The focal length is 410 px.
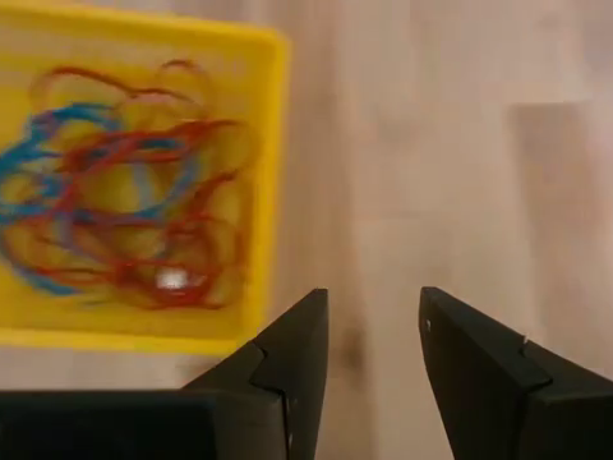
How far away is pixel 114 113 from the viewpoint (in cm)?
19.5

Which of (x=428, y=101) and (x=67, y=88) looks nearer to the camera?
(x=67, y=88)

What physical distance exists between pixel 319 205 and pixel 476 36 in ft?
0.435

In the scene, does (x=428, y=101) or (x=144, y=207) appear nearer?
(x=144, y=207)

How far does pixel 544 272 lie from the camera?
0.662ft

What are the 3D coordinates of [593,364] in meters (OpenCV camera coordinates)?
(0.145, 0.068, 0.195)

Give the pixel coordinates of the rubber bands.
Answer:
(121, 192)

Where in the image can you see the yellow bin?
(258, 152)

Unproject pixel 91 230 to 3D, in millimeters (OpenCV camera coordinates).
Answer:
(-93, 0, 187)

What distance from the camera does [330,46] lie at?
8.51 inches

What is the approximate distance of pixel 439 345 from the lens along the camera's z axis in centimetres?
8.8

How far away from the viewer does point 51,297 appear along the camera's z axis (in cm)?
18.2

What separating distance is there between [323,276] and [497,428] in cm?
13.4

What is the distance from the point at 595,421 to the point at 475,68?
21.8 cm

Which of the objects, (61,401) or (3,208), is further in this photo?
(3,208)

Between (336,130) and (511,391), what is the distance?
6.58 inches

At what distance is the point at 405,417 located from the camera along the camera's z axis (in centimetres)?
18.6

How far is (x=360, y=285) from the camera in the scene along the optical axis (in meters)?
0.195

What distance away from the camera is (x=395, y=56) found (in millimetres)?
218
